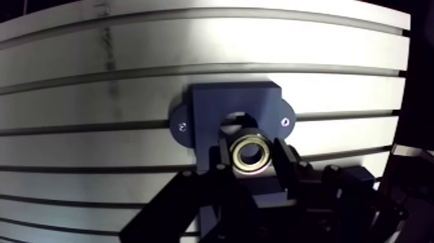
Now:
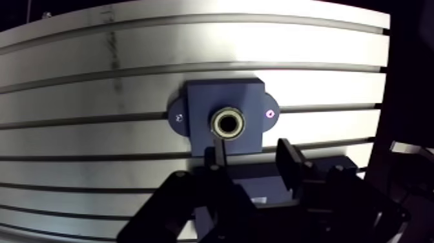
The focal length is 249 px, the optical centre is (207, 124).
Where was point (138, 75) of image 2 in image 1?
[136, 78]
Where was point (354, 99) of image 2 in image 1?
[373, 106]
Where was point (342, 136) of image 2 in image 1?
[359, 145]
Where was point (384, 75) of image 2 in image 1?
[403, 79]
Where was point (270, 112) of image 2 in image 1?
[285, 120]
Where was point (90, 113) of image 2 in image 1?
[83, 120]
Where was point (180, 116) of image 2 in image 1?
[184, 124]
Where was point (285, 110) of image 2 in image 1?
[302, 117]
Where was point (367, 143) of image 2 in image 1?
[383, 152]
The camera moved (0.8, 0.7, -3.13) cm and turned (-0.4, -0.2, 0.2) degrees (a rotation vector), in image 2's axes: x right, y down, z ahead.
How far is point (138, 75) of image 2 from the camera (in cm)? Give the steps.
Match in image 1: (136, 78)
Lens distortion: small
With the camera's turn undone = (136, 78) rotated by (0.4, 0.2, -0.2) degrees = (137, 76)
Parallax in x = 137 − 138 = -1 px, too small to triangulate
Estimated depth ≈ 24.7 cm
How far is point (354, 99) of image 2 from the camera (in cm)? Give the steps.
Match in image 1: (373, 106)
Lens distortion: too large to triangulate
Estimated depth ≈ 27.0 cm
